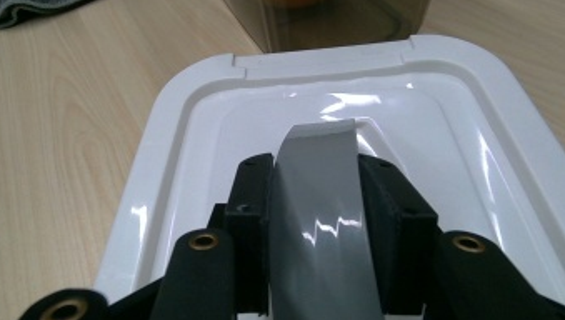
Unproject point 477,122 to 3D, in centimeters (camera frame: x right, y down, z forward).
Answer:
(8.8, -1.7, 16.3)

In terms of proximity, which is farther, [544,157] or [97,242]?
[97,242]

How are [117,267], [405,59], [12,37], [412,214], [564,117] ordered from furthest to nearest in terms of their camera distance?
[12,37] > [564,117] > [405,59] > [117,267] > [412,214]

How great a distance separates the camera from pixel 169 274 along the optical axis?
0.199 feet

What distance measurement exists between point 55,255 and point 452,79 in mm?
225

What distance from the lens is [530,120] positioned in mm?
147

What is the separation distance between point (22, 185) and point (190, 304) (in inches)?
8.96

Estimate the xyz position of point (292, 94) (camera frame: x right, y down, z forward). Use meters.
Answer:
(0.005, -0.032, 0.179)

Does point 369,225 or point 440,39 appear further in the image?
point 440,39

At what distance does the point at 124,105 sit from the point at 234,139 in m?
0.14

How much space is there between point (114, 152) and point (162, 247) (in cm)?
14.0

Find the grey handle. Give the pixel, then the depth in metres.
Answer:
[320, 199], 0.085 metres

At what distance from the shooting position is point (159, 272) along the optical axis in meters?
0.11

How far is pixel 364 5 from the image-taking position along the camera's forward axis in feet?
0.78

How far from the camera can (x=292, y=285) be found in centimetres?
7.5

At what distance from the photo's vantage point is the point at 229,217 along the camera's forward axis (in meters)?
0.07

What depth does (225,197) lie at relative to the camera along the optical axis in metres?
0.14

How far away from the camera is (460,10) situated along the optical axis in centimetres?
30.7
